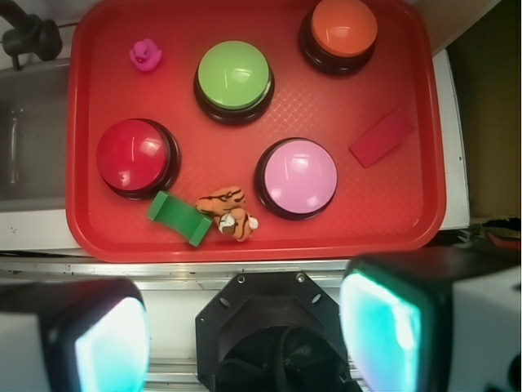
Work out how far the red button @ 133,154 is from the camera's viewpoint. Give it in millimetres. The red button @ 133,154 sits about 249 millimetres away.
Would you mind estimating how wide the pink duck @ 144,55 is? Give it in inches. I'd say 1.2 inches.
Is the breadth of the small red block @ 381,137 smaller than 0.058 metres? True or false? True.
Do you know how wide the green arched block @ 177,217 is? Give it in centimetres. I'd estimate 3.0 centimetres.
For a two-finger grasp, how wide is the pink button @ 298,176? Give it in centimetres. Best guess: 8.1 centimetres.
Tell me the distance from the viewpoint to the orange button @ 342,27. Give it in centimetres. The camera is 26.7 centimetres from the orange button @ 342,27.
